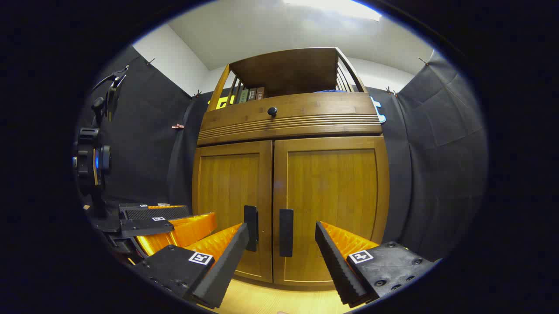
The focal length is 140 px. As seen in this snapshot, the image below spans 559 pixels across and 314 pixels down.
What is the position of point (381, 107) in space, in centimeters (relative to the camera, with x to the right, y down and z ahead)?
(81.8, -48.7, 84.2)

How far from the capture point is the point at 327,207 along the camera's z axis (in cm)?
28.2

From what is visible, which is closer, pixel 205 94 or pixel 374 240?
pixel 374 240

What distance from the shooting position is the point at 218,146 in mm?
388

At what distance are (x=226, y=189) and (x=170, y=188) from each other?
781 millimetres

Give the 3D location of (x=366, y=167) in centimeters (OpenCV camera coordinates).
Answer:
(19.5, 1.9, 27.4)

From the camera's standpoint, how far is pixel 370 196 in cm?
25.8

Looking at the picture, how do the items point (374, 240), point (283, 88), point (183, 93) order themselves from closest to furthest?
point (374, 240) → point (283, 88) → point (183, 93)

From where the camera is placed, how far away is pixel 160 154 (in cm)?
72.1

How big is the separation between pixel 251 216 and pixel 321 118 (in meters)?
0.313

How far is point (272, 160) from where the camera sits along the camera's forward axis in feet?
1.118

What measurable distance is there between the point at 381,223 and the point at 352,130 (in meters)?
0.265

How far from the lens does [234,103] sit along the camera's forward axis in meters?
0.693

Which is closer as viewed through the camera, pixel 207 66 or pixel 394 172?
pixel 394 172

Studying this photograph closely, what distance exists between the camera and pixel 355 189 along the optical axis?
27.2cm

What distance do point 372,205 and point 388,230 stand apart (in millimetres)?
836

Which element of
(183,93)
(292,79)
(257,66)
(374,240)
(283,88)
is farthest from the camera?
(183,93)

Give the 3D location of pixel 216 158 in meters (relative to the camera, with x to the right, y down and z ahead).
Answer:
(-0.188, -0.006, 0.381)

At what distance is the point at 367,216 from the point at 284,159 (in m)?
0.251

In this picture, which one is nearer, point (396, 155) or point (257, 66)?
point (257, 66)

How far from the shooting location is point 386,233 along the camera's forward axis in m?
0.654

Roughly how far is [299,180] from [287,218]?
100 millimetres

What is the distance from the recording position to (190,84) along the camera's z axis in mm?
1288
